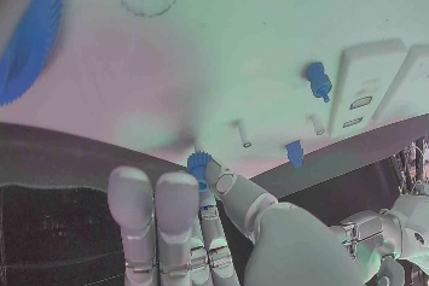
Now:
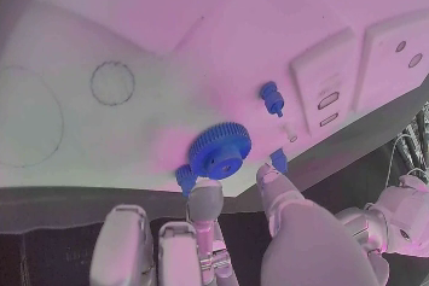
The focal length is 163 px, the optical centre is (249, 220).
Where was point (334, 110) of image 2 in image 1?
[360, 114]
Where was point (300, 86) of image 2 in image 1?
[345, 78]
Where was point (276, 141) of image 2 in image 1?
[298, 131]
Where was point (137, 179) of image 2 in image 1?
[139, 136]
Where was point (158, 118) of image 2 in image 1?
[190, 58]
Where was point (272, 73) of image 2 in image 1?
[324, 54]
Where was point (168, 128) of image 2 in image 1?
[197, 76]
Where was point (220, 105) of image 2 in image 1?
[263, 69]
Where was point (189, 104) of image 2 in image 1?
[232, 53]
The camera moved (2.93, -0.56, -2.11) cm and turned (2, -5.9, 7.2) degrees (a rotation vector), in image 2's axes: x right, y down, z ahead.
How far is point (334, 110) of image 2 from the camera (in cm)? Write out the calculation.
In image 1: (360, 114)
Lens distortion: too large to triangulate
Depth ≈ 15.2 cm
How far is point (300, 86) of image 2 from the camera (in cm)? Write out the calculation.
In image 1: (345, 78)
Lens distortion: too large to triangulate
Depth ≈ 10.7 cm
